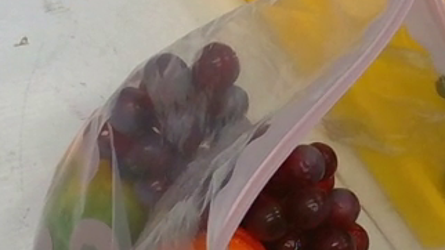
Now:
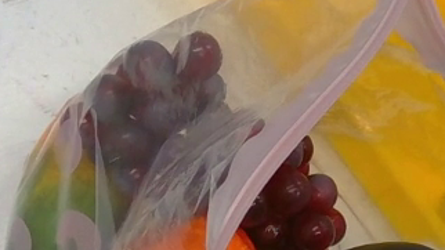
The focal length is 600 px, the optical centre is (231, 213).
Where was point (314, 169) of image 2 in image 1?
[338, 183]
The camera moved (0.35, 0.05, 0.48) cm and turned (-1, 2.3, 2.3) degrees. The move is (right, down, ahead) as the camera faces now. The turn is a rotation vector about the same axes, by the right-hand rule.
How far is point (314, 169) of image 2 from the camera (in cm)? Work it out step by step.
Same point in image 1: (338, 183)
Lens distortion: small
Corrected for the turn = (338, 183) rotated by (1, -2.3, -2.3) degrees = (312, 169)
Disparity in x = 312 − 314 = -2 px, too small to triangulate
Depth by eye ≈ 47.5 cm
